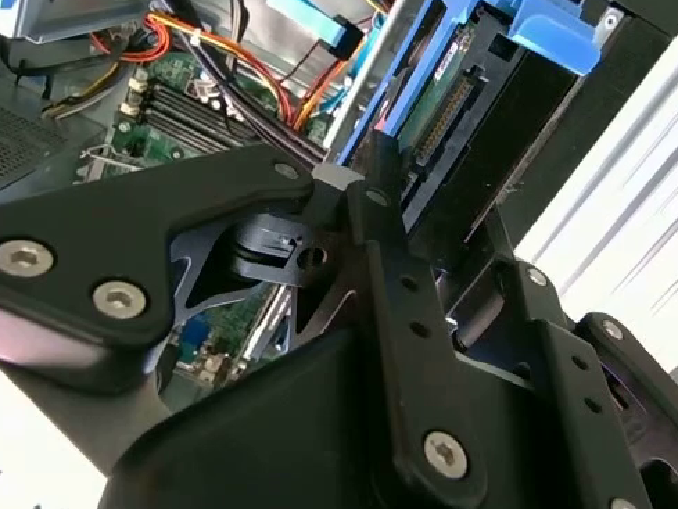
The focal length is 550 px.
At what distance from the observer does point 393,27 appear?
24.2 cm

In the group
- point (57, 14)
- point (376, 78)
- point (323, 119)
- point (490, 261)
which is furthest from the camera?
point (323, 119)

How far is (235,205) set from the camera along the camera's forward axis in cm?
9.7

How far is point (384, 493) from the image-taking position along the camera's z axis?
63 mm

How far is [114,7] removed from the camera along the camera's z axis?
1.081 ft

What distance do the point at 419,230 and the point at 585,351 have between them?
0.049m

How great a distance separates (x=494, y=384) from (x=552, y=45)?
0.067m

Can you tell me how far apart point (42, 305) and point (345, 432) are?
39mm

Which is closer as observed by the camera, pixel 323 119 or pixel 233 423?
pixel 233 423

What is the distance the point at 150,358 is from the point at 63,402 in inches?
0.42

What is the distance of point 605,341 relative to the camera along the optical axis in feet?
0.358

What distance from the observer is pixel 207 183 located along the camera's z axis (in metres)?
0.097

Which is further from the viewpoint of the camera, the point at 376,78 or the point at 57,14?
the point at 57,14

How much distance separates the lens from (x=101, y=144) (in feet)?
1.339

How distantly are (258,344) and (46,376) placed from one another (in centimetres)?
36.0

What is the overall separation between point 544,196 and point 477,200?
13.1 cm

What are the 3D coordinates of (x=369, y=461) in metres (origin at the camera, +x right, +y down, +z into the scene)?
(0.004, 0.025, 0.067)

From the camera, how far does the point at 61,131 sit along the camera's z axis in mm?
409

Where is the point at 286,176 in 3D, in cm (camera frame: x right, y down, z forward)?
(-1.0, -1.6, 11.1)

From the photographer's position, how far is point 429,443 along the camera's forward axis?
6.5cm

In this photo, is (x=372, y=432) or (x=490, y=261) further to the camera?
(x=490, y=261)

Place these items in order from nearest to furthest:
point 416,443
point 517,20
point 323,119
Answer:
point 416,443, point 517,20, point 323,119

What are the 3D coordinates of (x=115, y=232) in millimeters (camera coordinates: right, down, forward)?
(-31, -3, 79)
